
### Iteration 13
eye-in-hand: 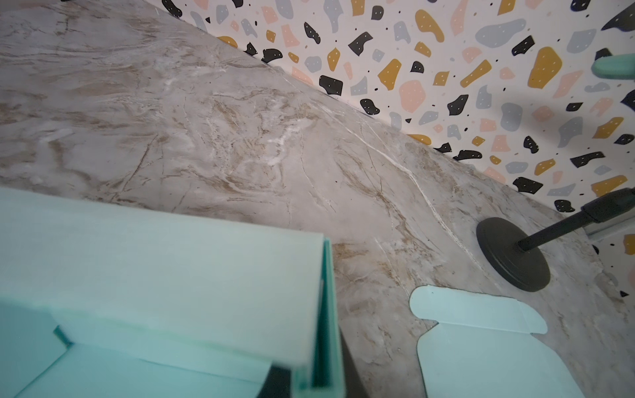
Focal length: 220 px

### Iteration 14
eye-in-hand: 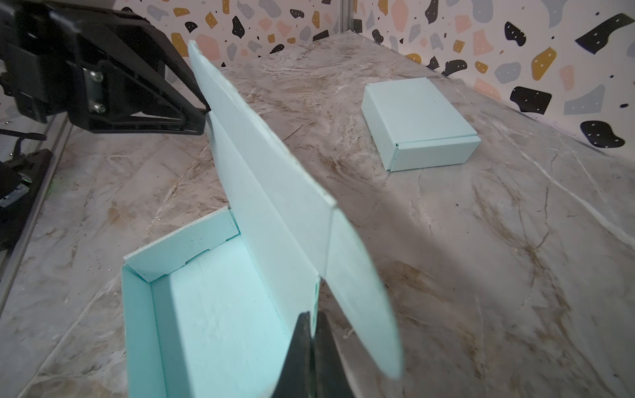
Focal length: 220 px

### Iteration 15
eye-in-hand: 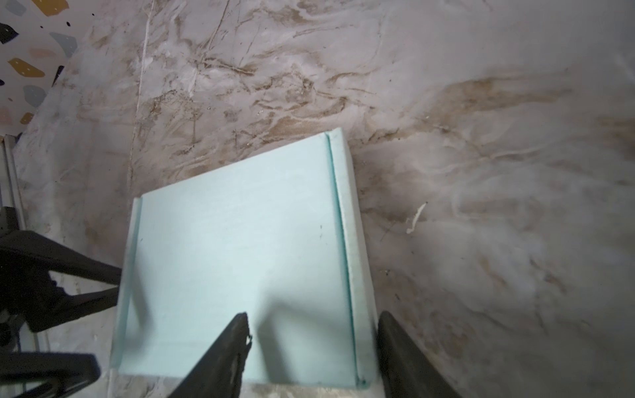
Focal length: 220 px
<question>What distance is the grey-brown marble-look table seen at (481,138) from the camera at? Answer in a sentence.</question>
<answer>The depth of the grey-brown marble-look table seen at (481,138) is 122 mm.</answer>
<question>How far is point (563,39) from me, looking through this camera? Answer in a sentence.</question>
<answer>From the viewpoint of this photo, point (563,39) is 117 mm away.</answer>
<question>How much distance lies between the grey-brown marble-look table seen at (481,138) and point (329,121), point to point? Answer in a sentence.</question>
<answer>As the crow flies, the grey-brown marble-look table seen at (481,138) to point (329,121) is 92 mm.</answer>
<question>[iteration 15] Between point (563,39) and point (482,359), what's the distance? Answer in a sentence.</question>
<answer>From point (563,39) to point (482,359) it is 157 mm.</answer>
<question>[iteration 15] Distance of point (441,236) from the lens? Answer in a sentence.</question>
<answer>The z-distance from the camera to point (441,236) is 118 mm.</answer>
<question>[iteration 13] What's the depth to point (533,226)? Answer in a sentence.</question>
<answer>The distance between the lens and point (533,226) is 430 mm.</answer>
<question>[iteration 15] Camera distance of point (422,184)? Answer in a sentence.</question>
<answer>The scene depth at point (422,184) is 128 mm.</answer>
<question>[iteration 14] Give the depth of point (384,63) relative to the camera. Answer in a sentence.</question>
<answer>Point (384,63) sits 502 mm from the camera.</answer>
